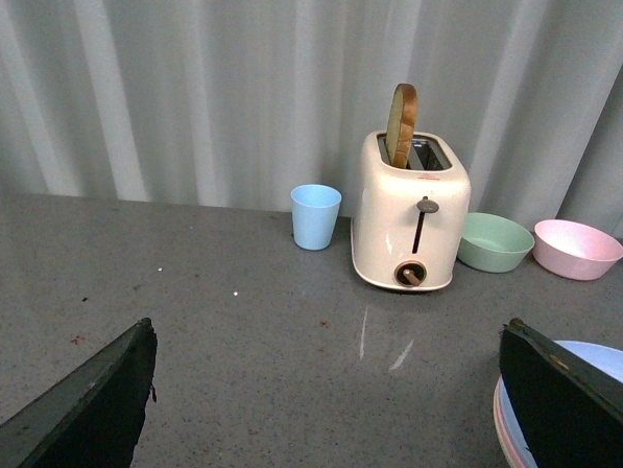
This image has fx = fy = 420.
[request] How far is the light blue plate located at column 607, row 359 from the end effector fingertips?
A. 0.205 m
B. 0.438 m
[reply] B
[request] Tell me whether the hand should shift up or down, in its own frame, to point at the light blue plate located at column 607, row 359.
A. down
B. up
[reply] A
